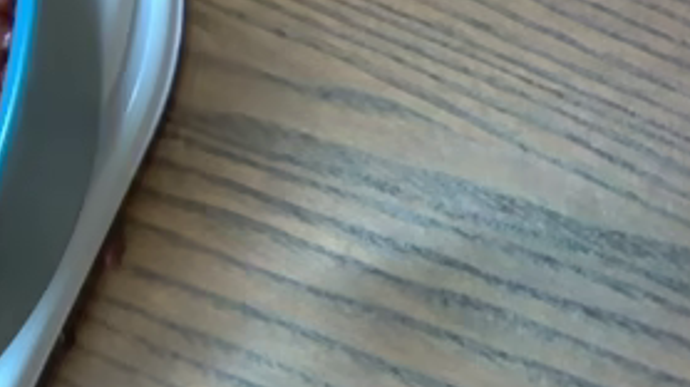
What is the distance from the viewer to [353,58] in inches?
7.75

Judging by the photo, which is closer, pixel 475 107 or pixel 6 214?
pixel 6 214

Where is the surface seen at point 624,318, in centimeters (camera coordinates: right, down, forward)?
(6.1, 2.8, 18.2)

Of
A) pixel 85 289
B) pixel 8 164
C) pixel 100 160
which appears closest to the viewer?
pixel 8 164

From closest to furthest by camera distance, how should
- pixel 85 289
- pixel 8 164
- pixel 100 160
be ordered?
pixel 8 164, pixel 100 160, pixel 85 289

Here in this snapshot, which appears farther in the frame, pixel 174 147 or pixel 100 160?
pixel 174 147

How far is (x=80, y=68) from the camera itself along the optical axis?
0.115m

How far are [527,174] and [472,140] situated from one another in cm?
1.5

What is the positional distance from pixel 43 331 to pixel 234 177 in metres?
0.057

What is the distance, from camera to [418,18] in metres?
0.198

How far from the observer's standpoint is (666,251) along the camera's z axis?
18.4cm

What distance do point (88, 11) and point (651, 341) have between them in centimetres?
13.6

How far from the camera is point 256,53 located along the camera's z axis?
199mm

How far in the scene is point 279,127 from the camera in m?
0.195

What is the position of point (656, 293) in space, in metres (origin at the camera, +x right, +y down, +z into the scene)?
(0.068, 0.023, 0.182)

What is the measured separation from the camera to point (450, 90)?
0.194 metres

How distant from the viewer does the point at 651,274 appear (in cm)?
18.3

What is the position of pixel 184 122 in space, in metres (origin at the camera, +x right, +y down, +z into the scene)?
(-0.039, -0.017, 0.197)

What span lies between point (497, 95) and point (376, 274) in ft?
0.164

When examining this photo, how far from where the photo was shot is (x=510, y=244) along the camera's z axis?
0.612 feet

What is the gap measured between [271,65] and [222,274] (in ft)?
0.170

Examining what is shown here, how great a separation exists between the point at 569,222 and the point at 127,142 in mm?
100
